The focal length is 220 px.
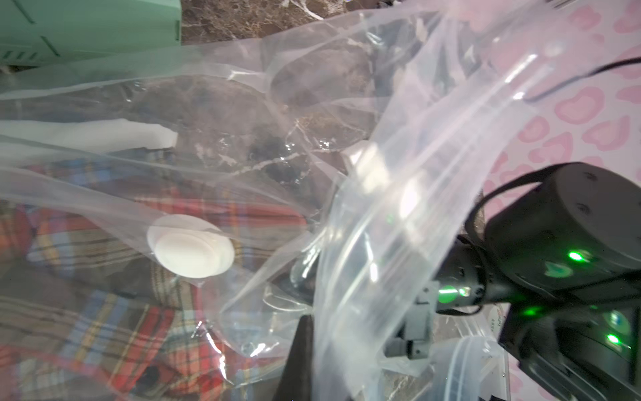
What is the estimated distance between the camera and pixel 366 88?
0.338m

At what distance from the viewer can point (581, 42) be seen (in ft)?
1.623

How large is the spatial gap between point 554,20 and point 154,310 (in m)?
0.882

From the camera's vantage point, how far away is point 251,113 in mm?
253

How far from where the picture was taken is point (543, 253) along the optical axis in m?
0.134

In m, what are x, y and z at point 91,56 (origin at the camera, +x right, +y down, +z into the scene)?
(-0.180, -0.107, 0.180)

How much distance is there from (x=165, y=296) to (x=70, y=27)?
0.627 feet

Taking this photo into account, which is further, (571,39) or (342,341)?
(571,39)

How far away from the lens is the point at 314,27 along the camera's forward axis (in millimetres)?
315

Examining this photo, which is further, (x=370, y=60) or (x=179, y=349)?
(x=370, y=60)

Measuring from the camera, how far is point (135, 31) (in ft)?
0.542

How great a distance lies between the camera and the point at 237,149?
242mm

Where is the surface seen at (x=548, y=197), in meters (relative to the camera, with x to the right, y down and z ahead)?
(0.139, -0.001, 0.133)

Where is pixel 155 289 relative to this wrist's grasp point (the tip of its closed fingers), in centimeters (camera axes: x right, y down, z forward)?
(-13.0, 1.8, 8.6)

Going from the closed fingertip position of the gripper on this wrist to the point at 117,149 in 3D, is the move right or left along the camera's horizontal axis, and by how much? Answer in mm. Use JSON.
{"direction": "left", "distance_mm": 159}

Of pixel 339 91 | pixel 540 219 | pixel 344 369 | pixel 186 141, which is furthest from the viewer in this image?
pixel 339 91

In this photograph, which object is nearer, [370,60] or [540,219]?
[540,219]

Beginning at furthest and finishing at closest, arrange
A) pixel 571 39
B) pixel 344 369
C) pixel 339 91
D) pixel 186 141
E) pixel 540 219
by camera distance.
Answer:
1. pixel 571 39
2. pixel 339 91
3. pixel 186 141
4. pixel 540 219
5. pixel 344 369

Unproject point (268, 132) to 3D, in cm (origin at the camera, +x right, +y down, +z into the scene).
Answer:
(-5.5, -7.3, 26.0)

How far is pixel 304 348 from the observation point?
7.4 centimetres

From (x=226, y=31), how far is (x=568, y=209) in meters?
0.329

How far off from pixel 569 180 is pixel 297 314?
7.97 inches

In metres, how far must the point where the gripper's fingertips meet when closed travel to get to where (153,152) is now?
0.197

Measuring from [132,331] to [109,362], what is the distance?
0.021m

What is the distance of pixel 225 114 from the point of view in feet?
0.785

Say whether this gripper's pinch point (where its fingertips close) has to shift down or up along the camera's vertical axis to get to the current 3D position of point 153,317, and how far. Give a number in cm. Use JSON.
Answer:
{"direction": "down", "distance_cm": 4.0}

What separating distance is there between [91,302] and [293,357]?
189mm
